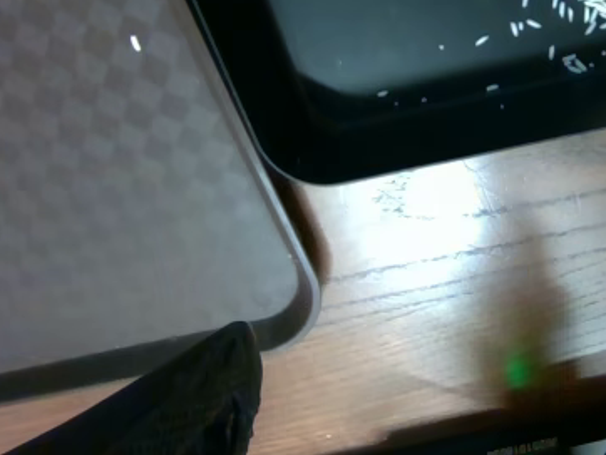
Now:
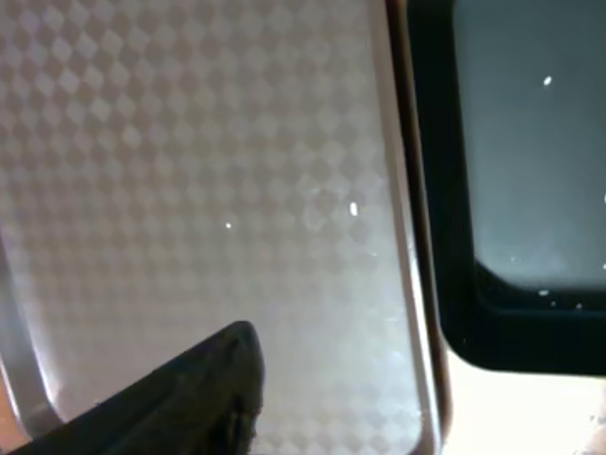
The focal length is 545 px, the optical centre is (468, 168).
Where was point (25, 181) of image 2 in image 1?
out of view
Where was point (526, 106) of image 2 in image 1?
out of view
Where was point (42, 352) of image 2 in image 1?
out of view
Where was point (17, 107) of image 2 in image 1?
out of view
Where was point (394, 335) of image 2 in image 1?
[234, 182]
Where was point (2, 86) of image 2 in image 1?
out of view
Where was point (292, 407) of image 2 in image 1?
[151, 288]
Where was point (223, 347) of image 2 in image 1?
on the gripper
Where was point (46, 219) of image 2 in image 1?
out of view
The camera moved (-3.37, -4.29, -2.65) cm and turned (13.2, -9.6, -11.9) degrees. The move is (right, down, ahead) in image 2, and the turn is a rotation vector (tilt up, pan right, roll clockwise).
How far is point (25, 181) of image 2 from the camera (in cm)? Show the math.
Match in image 1: out of view, so can't triangulate
Depth by eye ≈ 33.2 cm
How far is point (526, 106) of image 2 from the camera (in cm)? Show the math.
Match in image 1: out of view, so can't triangulate
Depth by eye ≈ 25.8 cm
